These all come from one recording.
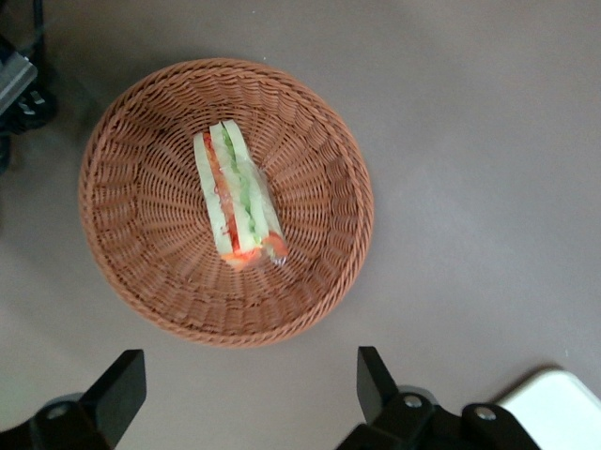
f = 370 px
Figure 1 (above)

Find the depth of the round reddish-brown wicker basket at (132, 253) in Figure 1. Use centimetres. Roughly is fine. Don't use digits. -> forty centimetres
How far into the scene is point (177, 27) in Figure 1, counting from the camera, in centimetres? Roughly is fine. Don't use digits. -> thirty-seven centimetres
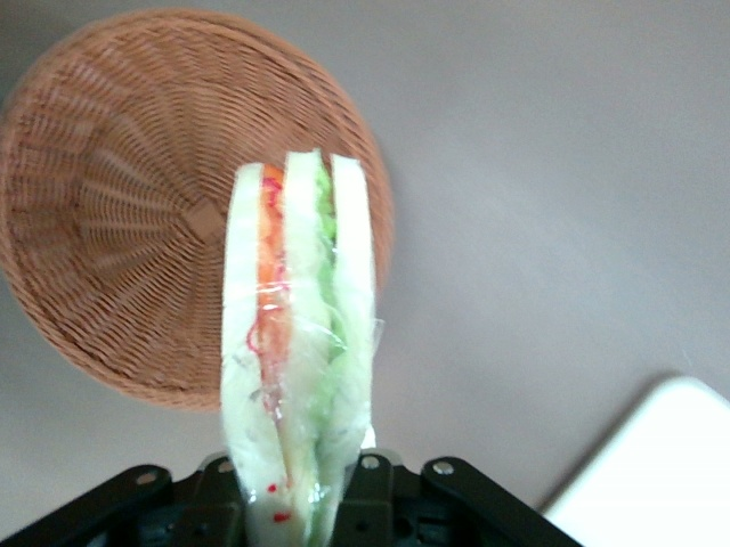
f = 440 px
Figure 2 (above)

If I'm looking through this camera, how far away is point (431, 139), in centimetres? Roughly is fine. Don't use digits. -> thirty-six centimetres
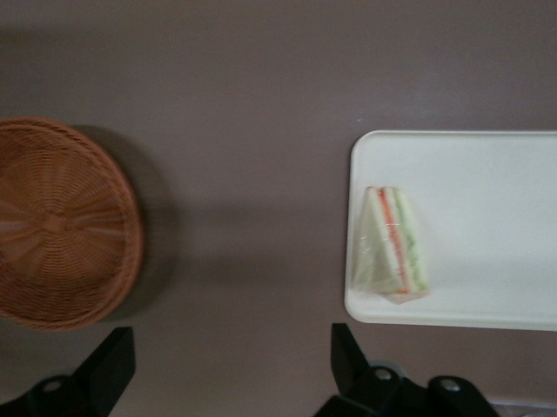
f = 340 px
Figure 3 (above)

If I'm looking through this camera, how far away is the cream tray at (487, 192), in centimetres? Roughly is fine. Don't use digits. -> forty-four centimetres
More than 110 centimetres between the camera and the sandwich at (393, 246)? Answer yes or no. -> no
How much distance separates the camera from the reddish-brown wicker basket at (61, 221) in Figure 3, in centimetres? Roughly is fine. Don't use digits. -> forty-nine centimetres
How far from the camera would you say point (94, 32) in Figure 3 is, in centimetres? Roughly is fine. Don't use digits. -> forty-five centimetres
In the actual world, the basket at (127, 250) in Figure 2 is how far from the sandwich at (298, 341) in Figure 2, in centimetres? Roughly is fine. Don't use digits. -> thirty-two centimetres
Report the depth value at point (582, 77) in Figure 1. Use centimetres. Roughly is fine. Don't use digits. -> thirty-seven centimetres
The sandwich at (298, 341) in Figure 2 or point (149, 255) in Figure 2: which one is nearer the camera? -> the sandwich at (298, 341) in Figure 2
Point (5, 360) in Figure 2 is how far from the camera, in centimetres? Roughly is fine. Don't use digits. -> forty centimetres
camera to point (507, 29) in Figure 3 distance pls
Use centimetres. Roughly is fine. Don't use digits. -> forty-one centimetres
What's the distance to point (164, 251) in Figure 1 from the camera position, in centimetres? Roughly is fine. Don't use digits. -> forty-two centimetres
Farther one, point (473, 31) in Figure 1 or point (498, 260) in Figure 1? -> point (498, 260) in Figure 1
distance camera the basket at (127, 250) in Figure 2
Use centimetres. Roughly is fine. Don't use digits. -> thirty-six centimetres
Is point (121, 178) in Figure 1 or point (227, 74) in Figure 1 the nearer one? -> point (227, 74) in Figure 1
